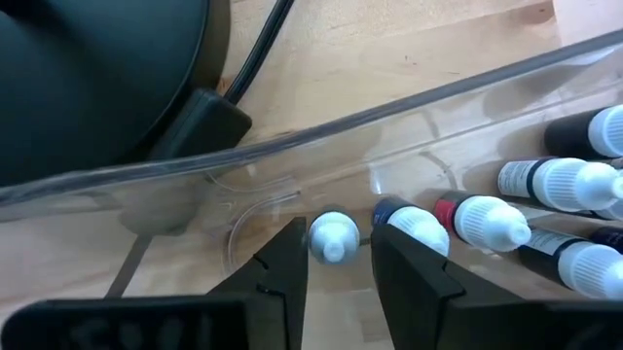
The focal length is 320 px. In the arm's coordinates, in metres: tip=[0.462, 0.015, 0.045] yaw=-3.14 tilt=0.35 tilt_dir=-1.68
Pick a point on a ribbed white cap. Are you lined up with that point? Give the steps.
Ribbed white cap: at (606, 122)
Going straight down, the gripper lands at: (343, 233)
Error right in the picture ≈ 0.089 m
Error up in the picture ≈ 0.038 m
Picture right, in the arm's axes = (cos(yaw), sin(yaw)) = (cos(-3.14), sin(-3.14)) = (-1.000, -0.002)
Picture up, in the arm's axes = (-sin(yaw), cos(yaw)) = (0.002, -1.000)
Move = error right × picture right + error up × picture up = 0.089 × (-1.000, -0.002) + 0.038 × (0.002, -1.000) = (-0.089, -0.038) m
Goal = tip + move = (0.462, 0.015) + (-0.089, -0.038) = (0.373, -0.023) m
Distance to move = √((-0.089)² + (-0.038)²) = 0.097 m
Lined up (within 0.02 m)? 0.097 ≥ 0.02, so no
